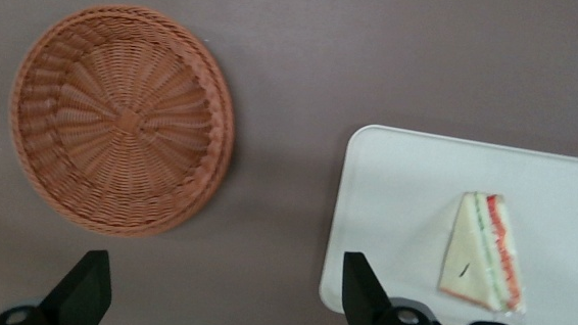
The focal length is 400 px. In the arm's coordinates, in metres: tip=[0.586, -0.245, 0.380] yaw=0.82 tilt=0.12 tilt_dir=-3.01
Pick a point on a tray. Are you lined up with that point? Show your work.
Tray: pixel (389, 205)
Going straight down, the gripper lands at: (273, 142)
Gap right in the picture ≈ 0.155 m
Gap up in the picture ≈ -0.087 m
Picture right, in the arm's axes = (cos(yaw), sin(yaw)) = (cos(0.82), sin(0.82)) = (0.682, 0.731)
Picture up, in the arm's axes = (-sin(yaw), cos(yaw)) = (-0.731, 0.682)
Move = gap right × picture right + gap up × picture up = 0.155 × (0.682, 0.731) + (-0.087) × (-0.731, 0.682) = (0.169, 0.054) m
Goal = tip + move = (0.586, -0.245) + (0.169, 0.054) = (0.755, -0.191) m
Length of the move = √(0.169² + 0.054²) = 0.177 m
Lined up (within 0.02 m)? 0.177 ≥ 0.02, so no
